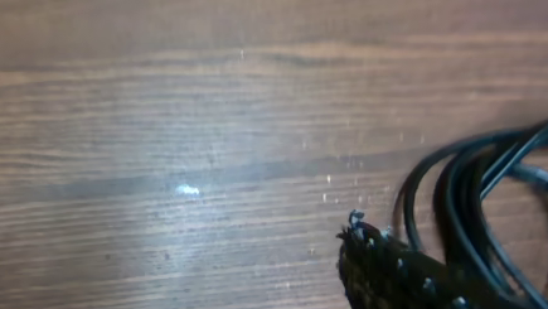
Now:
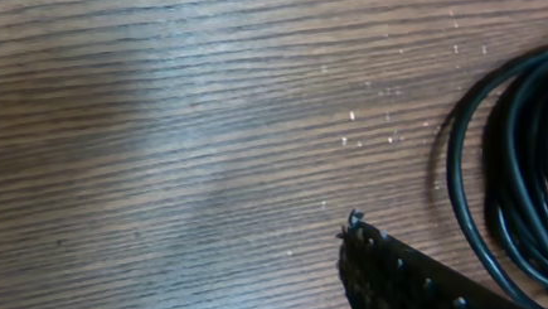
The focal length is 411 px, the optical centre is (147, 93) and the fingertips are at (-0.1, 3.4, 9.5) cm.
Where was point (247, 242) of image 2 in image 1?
[252, 271]
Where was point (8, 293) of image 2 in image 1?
[64, 295]
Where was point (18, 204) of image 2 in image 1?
[81, 223]
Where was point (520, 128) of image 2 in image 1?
[457, 195]
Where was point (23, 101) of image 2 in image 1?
[93, 148]
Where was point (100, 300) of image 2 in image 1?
out of view
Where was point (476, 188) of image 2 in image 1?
[434, 245]
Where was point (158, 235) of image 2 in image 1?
[183, 257]
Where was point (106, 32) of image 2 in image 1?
[152, 108]
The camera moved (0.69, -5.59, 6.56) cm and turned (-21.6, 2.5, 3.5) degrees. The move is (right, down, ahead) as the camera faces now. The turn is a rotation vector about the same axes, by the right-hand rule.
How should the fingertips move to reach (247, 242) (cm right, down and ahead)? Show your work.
Match in image 1: (252, 271)
Lens distortion: small
With the camera's turn undone = (252, 271) rotated by (21.6, -2.5, -3.5) degrees = (231, 100)
Parallax in y = 100 - 242 = -142 px
Pixels from centre = 100 - 93 = 7 px
Depth = (focal length · move down - pixels from centre · move ahead) / parallax = (411 · (-5.59) - 7 · 6.56) / (-142) = (-2297.49 - 45.92) / (-142) = -2343.41 / (-142) = 16.5 cm
Right of the camera = (x - centre x) · depth / focal length = (247 - 147) · 16.5 / 411 = 4.0 cm
Down from the camera = (y - centre y) · depth / focal length = (242 - 93) · 16.5 / 411 = 6.0 cm
From the fingertips = (right, down, depth) - fingertips = (4.0, 6.0, 16.5) - (-0.1, 3.4, 9.5) = (4.1, 2.6, 7.0) cm
If I closed now, would that point be between the fingertips? no
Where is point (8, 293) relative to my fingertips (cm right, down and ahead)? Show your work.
Match in image 1: (64, 295)
Lens distortion: small
With the camera's turn undone = (64, 295) rotated by (21.6, -2.5, -3.5) degrees = (61, 131)
Parallax in y = 131 - 293 = -162 px
Pixels from centre = 131 - 93 = 38 px
Depth = (focal length · move down - pixels from centre · move ahead) / parallax = (411 · (-5.59) - 38 · 6.56) / (-162) = (-2297.49 - 249.28) / (-162) = -2546.77 / (-162) = 15.7 cm
Right of the camera = (x - centre x) · depth / focal length = (8 - 147) · 15.7 / 411 = -5.3 cm
Down from the camera = (y - centre y) · depth / focal length = (293 - 93) · 15.7 / 411 = 7.6 cm
From the fingertips = (right, down, depth) - fingertips = (-5.3, 7.6, 15.7) - (-0.1, 3.4, 9.5) = (-5.2, 4.2, 6.2) cm
If I closed now, would that point be between the fingertips? no
